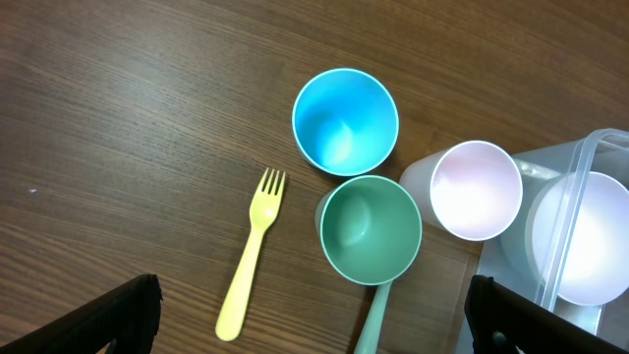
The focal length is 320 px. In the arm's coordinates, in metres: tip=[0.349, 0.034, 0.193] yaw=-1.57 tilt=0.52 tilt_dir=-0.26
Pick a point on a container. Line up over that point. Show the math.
Container: at (584, 150)
Where the gripper would land: (282, 222)
Error right in the picture ≈ 0.222 m
Error up in the picture ≈ 0.061 m
Picture right, in the arm's axes = (cos(yaw), sin(yaw)) = (cos(-1.57), sin(-1.57)) = (0.001, -1.000)
Picture up, in the arm's axes = (-sin(yaw), cos(yaw)) = (1.000, 0.001)
Move = error right × picture right + error up × picture up = 0.222 × (0.001, -1.000) + 0.061 × (1.000, 0.001) = (0.061, -0.222) m
Target = tip + move = (0.349, 0.034) + (0.061, -0.222) = (0.410, -0.188) m
Distance to move = √(0.061² + (-0.222)²) = 0.230 m
Lined up already (within 0.02 m)? 0.230 ≥ 0.02, so no
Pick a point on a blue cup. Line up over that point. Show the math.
Blue cup: at (346, 122)
Where the gripper would land: (282, 222)
Error right in the picture ≈ 0.059 m
Error up in the picture ≈ 0.095 m
Picture right, in the arm's axes = (cos(yaw), sin(yaw)) = (cos(-1.57), sin(-1.57)) = (0.001, -1.000)
Picture up, in the arm's axes = (-sin(yaw), cos(yaw)) = (1.000, 0.001)
Move = error right × picture right + error up × picture up = 0.059 × (0.001, -1.000) + 0.095 × (1.000, 0.001) = (0.095, -0.059) m
Target = tip + move = (0.349, 0.034) + (0.095, -0.059) = (0.444, -0.025) m
Distance to move = √(0.095² + (-0.059)²) = 0.112 m
Lined up already (within 0.02 m)? 0.112 ≥ 0.02, so no
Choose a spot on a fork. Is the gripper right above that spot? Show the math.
Fork: at (267, 197)
Where the gripper would land: (282, 222)
Error right in the picture ≈ -0.014 m
Error up in the picture ≈ 0.024 m
Picture right, in the arm's axes = (cos(yaw), sin(yaw)) = (cos(-1.57), sin(-1.57)) = (0.001, -1.000)
Picture up, in the arm's axes = (-sin(yaw), cos(yaw)) = (1.000, 0.001)
Move = error right × picture right + error up × picture up = -0.014 × (0.001, -1.000) + 0.024 × (1.000, 0.001) = (0.024, 0.014) m
Target = tip + move = (0.349, 0.034) + (0.024, 0.014) = (0.373, 0.048) m
Distance to move = √(0.024² + 0.014²) = 0.028 m
Lined up (within 0.02 m)? 0.028 ≥ 0.02, so no
